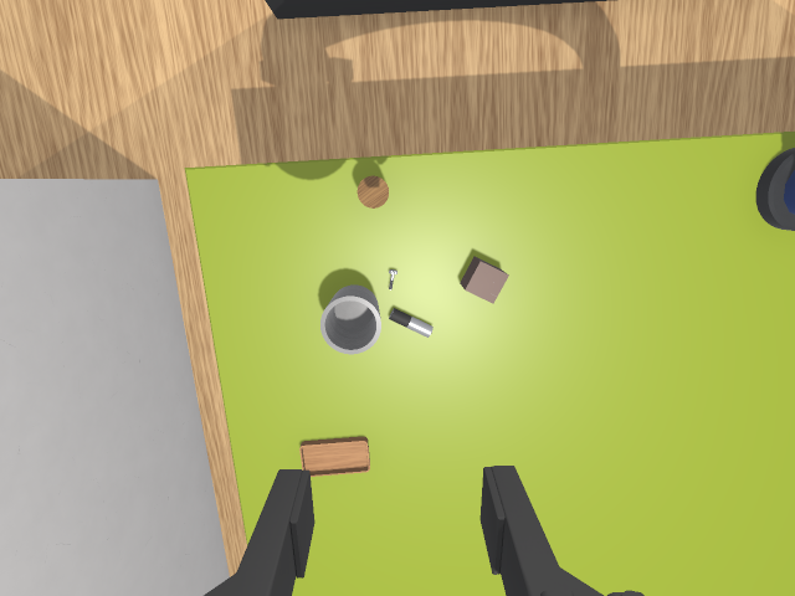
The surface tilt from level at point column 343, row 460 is 0 deg.
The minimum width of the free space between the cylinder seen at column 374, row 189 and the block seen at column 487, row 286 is 4.6 in.
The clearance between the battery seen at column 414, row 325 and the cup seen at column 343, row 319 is 0.5 in.
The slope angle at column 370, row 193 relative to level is 0 deg.
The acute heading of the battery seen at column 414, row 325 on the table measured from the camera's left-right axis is 27 deg.
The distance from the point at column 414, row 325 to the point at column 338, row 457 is 7.7 in.
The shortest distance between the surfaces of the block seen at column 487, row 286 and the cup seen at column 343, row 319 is 3.7 in.
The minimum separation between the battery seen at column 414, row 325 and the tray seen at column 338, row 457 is 5.9 in.
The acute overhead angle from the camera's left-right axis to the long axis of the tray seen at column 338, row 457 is 4 deg.
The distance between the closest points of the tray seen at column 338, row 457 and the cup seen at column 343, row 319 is 5.3 in.
